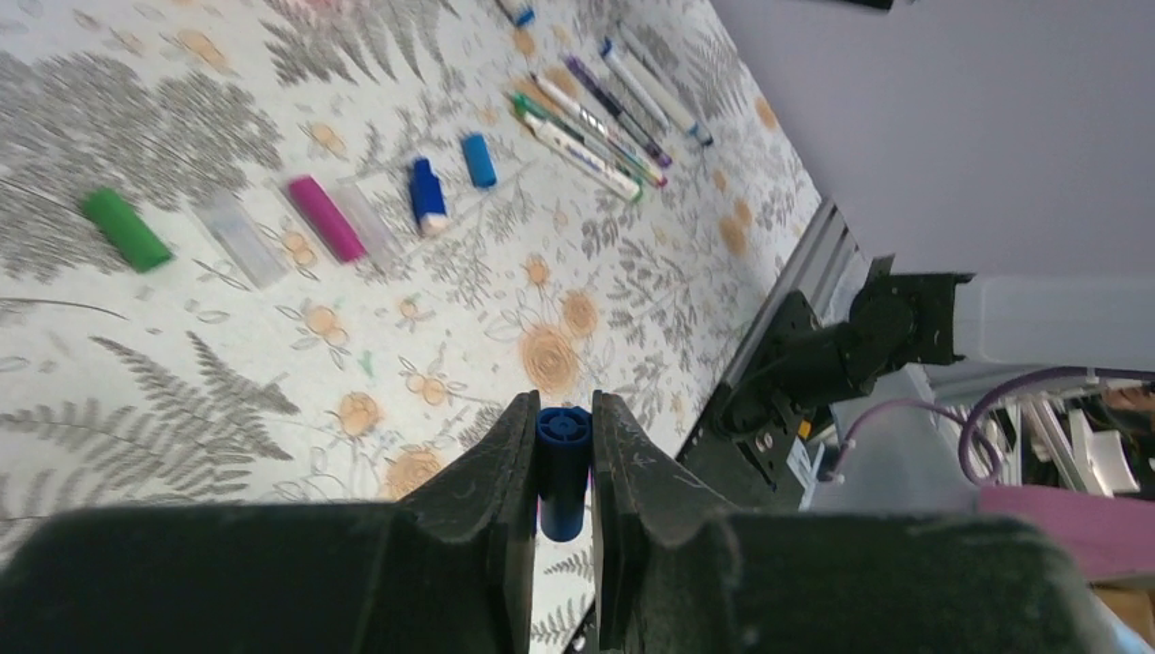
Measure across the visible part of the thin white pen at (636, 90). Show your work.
True span: about 8.4 cm
Opposite edges: (603, 44), (666, 130)
Apparent span = sqrt((666 - 603)^2 + (130 - 44)^2) = 107 px
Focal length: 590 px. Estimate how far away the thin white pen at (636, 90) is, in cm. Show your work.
Distance from the camera = focal length * true span / apparent span = 590 * 8.4 / 107 = 46.3 cm
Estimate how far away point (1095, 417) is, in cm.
115.0
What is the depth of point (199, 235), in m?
0.23
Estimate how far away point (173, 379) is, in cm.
21.2
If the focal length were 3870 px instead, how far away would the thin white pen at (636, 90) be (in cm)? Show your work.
Distance from the camera = focal length * true span / apparent span = 3870 * 8.4 / 107 = 303.8 cm
